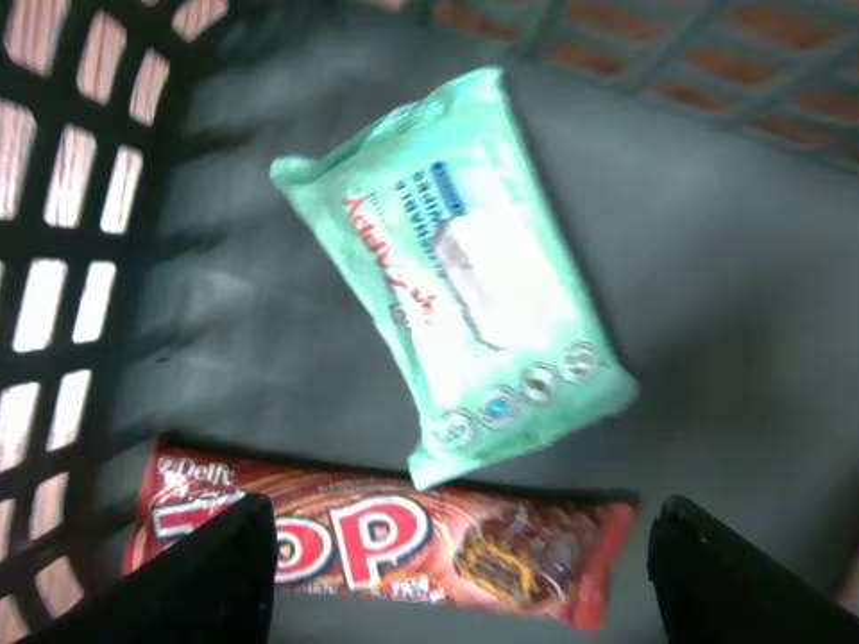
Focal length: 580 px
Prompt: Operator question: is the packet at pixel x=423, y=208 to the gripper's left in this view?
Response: yep

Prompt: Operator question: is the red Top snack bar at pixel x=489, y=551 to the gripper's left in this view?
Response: nope

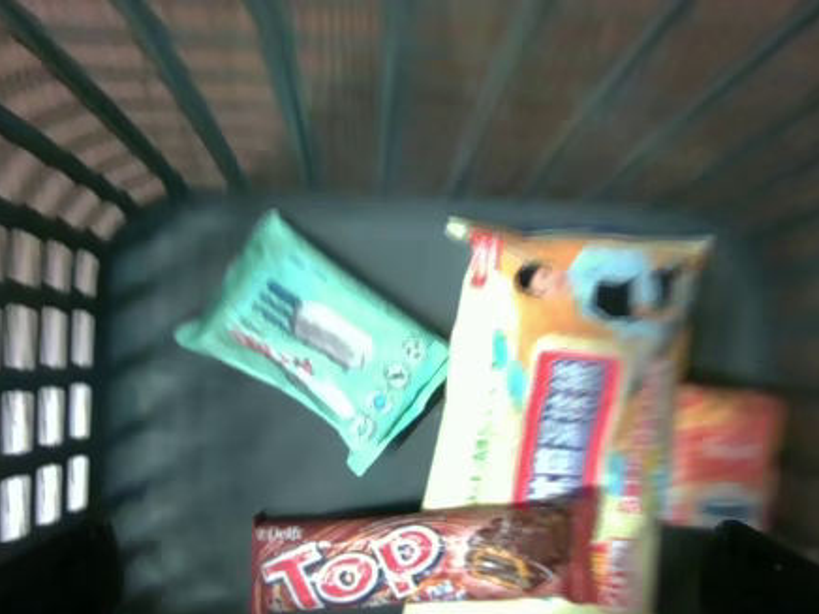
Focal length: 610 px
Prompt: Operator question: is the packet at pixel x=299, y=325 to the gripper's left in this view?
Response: yep

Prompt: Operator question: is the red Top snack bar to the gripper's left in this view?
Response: nope

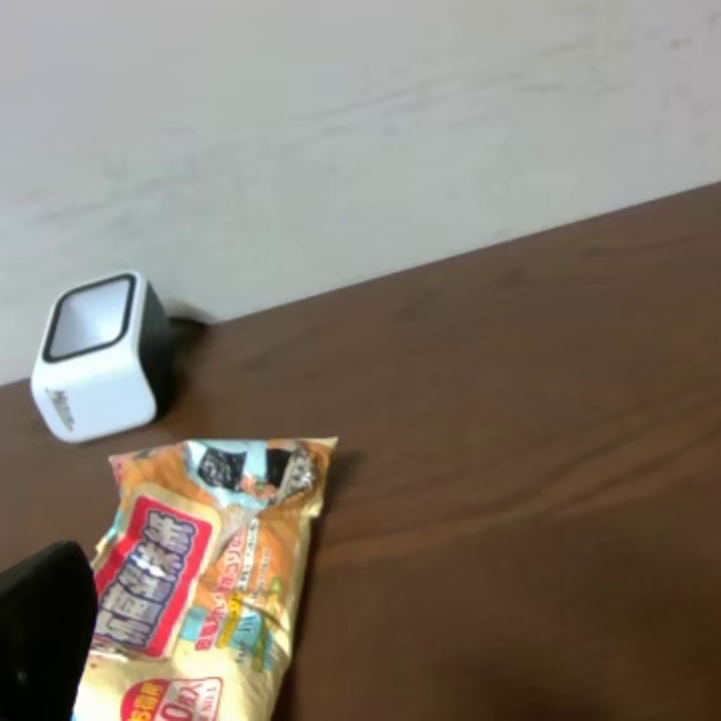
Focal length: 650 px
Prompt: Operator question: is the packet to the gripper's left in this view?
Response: yep

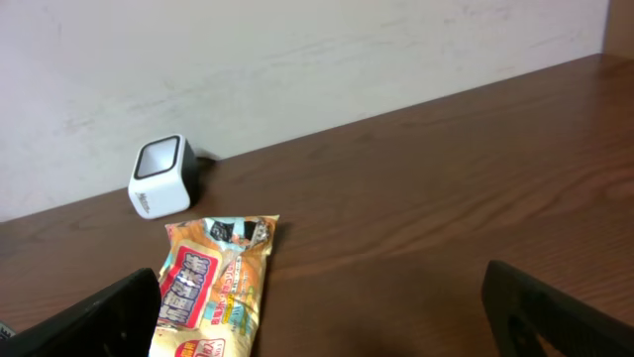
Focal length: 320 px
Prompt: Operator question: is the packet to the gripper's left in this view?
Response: yep

